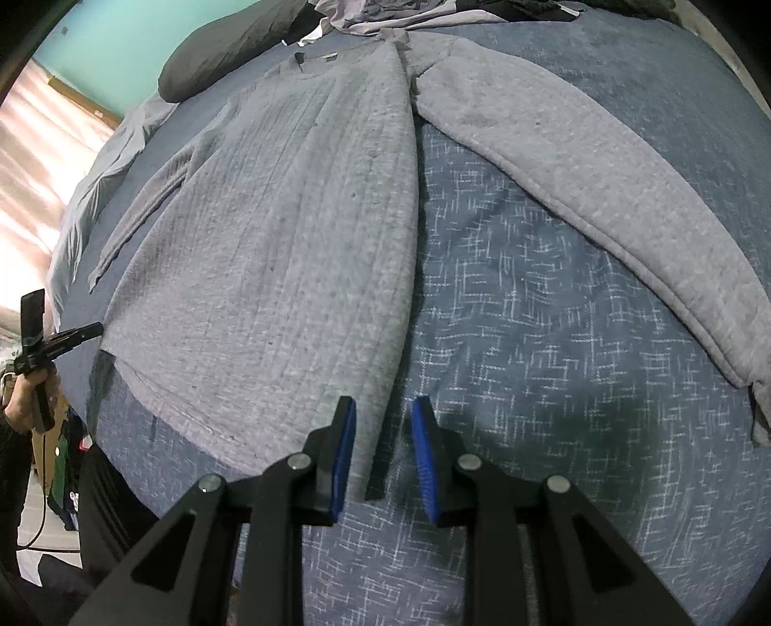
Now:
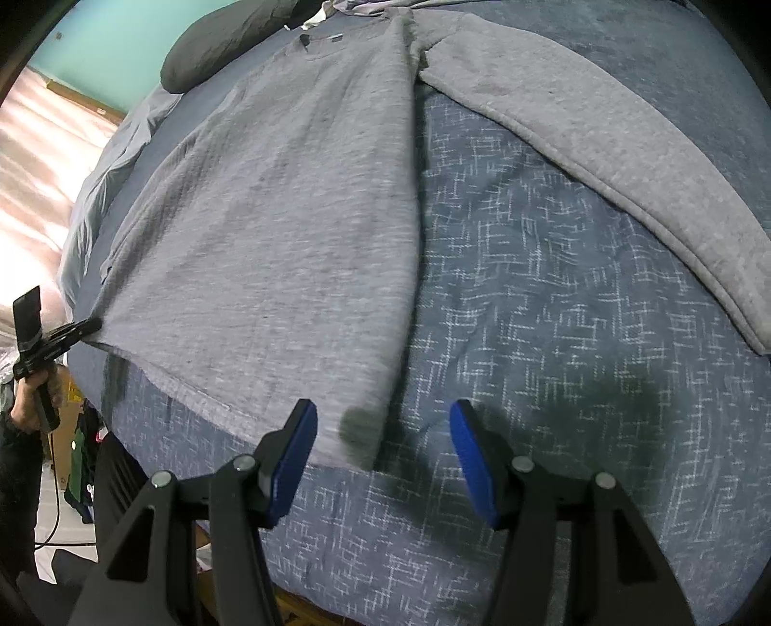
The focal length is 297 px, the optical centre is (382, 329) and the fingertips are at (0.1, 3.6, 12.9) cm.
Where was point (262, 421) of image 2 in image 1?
[246, 447]
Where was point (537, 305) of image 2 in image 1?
[509, 346]
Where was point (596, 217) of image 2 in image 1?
[574, 255]
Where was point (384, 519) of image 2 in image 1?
[358, 544]
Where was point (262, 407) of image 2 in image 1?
[252, 434]
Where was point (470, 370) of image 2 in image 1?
[441, 408]
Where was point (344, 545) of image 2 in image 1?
[321, 567]
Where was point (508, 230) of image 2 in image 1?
[485, 269]
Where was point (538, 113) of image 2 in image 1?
[522, 146]
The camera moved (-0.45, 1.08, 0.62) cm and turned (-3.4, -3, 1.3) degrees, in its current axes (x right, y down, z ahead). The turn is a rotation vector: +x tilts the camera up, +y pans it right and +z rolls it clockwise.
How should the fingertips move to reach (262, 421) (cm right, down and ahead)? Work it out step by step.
In image 1: (246, 447)
Lens distortion: too large to triangulate
Estimated depth: about 16.9 cm
Right of the camera: about -7.5 cm
Down from the camera: about 5.8 cm
From the fingertips = (right, down, depth) - fingertips = (-7.5, 5.8, 16.9) - (0.1, 3.6, 12.9) = (-7.6, 2.2, 4.0) cm
Between the fingers? no
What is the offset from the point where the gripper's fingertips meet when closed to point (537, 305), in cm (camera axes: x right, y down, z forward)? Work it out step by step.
In image 1: (509, 346)
Lens distortion: too large to triangulate
Estimated depth: about 13.8 cm
Right of the camera: about 8.0 cm
Down from the camera: about -1.2 cm
From the fingertips = (right, down, depth) - fingertips = (8.0, -1.2, 13.8) - (0.1, 3.6, 12.9) = (7.9, -4.8, 0.9) cm
Between the fingers? no
